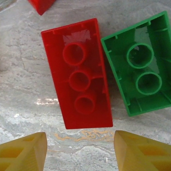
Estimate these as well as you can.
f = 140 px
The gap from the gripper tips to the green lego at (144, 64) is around 61 millimetres.
